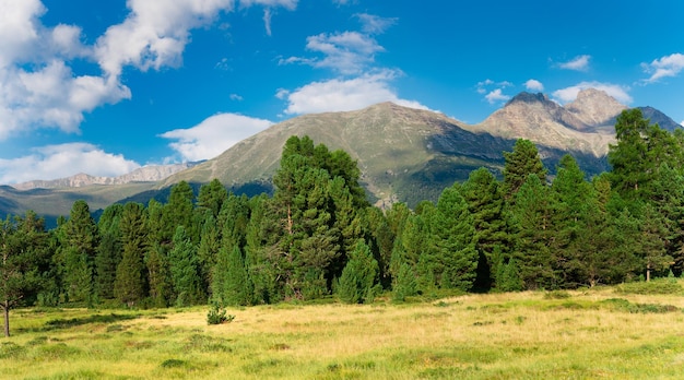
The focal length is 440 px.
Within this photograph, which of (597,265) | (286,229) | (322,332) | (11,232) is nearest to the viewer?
(322,332)

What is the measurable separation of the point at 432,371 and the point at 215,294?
48.4 metres

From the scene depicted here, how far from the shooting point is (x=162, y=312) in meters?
51.8

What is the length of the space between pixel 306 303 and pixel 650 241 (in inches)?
1430

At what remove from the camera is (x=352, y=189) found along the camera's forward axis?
238 feet

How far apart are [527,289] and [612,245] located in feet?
34.4

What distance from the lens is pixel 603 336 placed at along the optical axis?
19.7m

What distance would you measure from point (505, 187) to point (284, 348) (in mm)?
47721

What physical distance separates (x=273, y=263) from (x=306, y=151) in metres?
21.0

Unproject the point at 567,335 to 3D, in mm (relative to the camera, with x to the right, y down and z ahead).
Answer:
(10753, 6952, 21031)

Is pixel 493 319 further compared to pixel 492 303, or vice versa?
pixel 492 303

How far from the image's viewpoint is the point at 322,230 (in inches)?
2138

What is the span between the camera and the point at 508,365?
15172 mm

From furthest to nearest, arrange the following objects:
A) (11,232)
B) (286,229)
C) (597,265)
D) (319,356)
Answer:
(286,229) → (597,265) → (11,232) → (319,356)

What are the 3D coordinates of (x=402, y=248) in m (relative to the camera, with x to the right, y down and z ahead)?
(9.11, 8.78, 66.31)

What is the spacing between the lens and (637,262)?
45.1 metres

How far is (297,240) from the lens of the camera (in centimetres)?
5428

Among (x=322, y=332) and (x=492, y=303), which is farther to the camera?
(x=492, y=303)

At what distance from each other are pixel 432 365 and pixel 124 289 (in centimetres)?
6154

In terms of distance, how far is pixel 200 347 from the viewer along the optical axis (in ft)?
76.0

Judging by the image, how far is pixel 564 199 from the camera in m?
53.4

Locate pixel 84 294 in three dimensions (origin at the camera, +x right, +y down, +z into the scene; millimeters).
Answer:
(-43915, 17808, 75312)

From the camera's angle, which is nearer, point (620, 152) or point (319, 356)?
point (319, 356)
